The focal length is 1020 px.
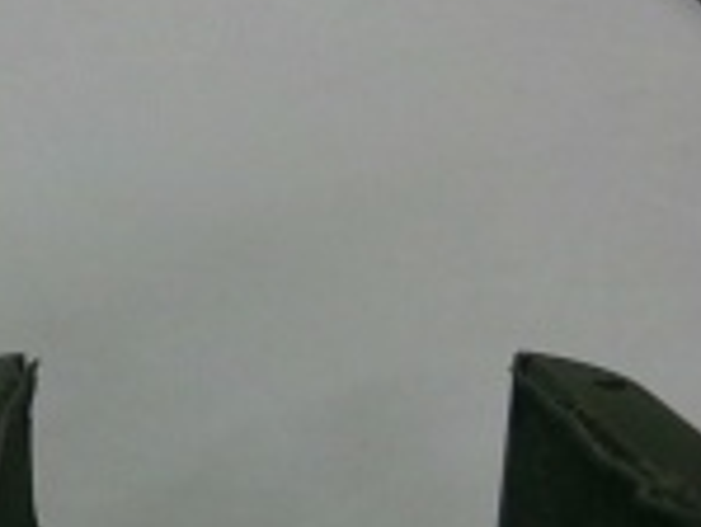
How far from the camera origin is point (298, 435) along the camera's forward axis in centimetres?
14.3

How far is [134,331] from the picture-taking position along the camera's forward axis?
0.147m

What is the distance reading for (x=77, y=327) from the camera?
14.6cm

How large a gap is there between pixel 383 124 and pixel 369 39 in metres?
0.023

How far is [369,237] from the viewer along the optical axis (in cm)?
16.9

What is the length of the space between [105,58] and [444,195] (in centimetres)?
6.5

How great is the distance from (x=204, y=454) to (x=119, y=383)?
0.053 feet

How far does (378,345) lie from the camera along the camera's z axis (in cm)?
15.6

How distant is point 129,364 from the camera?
0.472ft

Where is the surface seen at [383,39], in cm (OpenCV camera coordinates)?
(0.5, -4.2, 20.1)

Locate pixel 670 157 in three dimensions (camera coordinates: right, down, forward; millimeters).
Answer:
(56, -18, 197)

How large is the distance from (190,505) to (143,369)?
0.073 feet

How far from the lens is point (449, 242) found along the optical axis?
0.564 ft

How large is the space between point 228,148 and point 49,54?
0.124ft

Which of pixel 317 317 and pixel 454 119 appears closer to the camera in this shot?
pixel 317 317

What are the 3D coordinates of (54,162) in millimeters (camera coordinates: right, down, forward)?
(-49, -17, 165)

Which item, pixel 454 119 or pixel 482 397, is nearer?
pixel 482 397

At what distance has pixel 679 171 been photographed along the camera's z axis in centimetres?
19.5

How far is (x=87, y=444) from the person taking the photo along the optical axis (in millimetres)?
134

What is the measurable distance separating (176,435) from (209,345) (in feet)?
0.052
